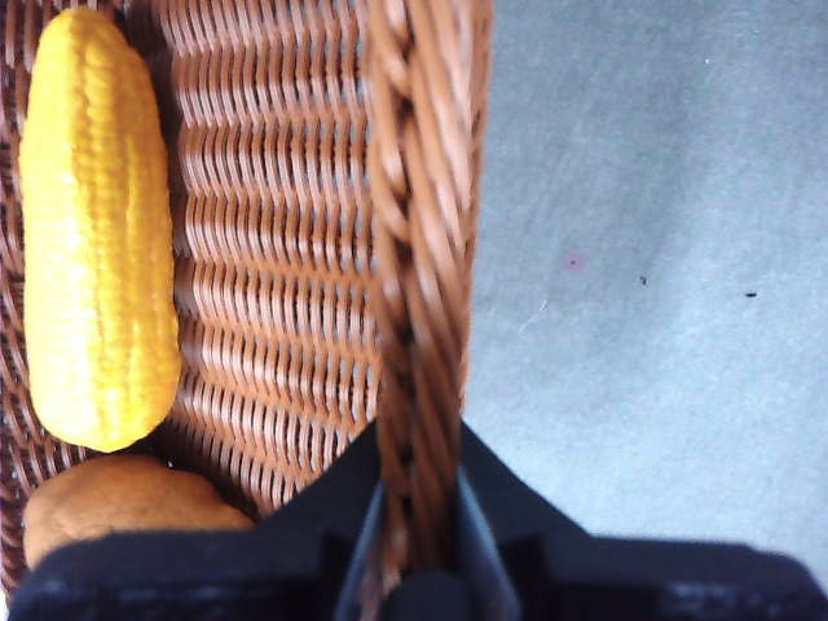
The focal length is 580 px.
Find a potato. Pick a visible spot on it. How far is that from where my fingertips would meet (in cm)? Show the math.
Where the fingertips would meet: pixel (423, 421), depth ≈ 13.4 cm
Potato: pixel (118, 506), depth ≈ 19.2 cm
Ahead = object depth − fingertip depth = 19.2 − 13.4 = 5.8 cm
Right of the fingertips ≈ -10.0 cm
Down from the fingertips ≈ 3.9 cm
Straight-line distance = √(ahead² + right² + down²) = √(5.8² + (-10.0)² + 3.9²) = 12.2 cm
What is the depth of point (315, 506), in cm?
8.5
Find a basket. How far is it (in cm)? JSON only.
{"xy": [299, 259], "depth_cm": 17.4}
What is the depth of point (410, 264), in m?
0.092
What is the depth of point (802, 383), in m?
0.306
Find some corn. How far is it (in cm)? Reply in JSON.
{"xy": [97, 233], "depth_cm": 17.9}
